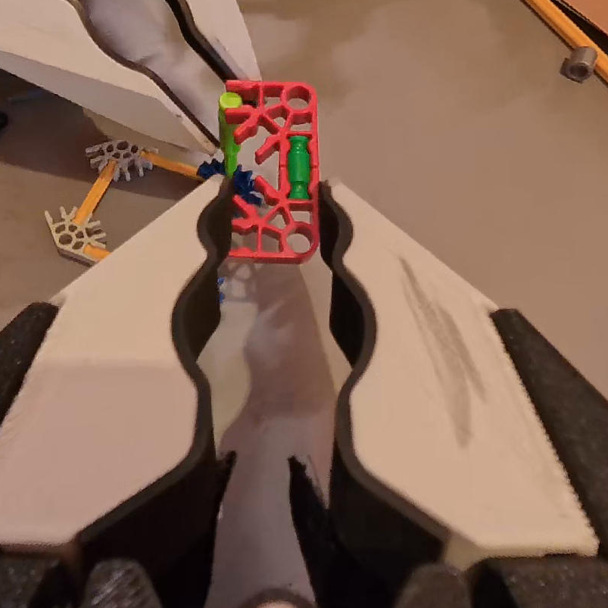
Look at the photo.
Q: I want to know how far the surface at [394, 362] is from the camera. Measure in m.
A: Maybe 0.087 m.
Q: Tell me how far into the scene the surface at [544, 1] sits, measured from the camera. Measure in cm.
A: Depth: 23.4 cm.
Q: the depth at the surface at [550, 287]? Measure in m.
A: Close to 0.202 m.
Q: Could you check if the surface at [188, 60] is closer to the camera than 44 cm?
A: Yes
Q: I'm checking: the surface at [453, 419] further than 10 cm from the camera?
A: No
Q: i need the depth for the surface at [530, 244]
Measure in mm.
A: The depth is 206 mm.
